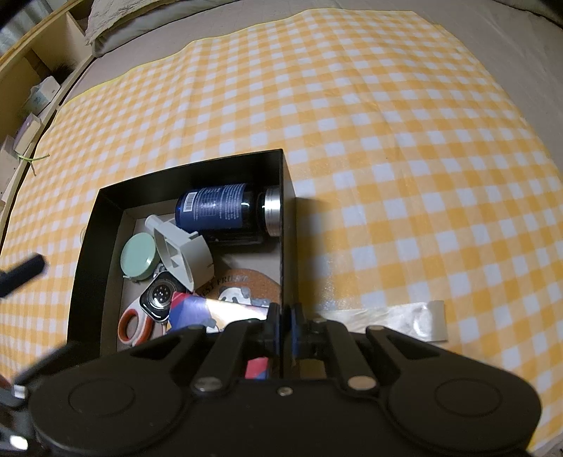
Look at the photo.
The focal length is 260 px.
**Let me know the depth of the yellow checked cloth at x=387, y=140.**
It's roughly 0.249 m from the lens.

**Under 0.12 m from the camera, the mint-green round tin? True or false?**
False.

